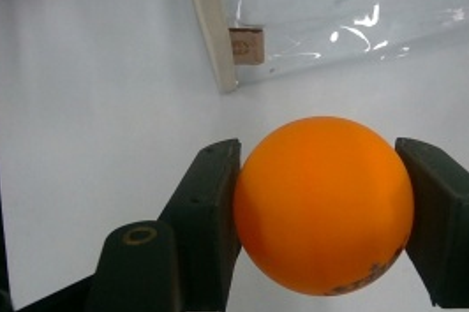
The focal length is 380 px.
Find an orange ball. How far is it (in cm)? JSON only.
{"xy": [323, 193], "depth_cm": 8.1}
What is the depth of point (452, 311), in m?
0.219
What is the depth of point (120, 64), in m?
0.259
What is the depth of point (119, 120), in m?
0.254
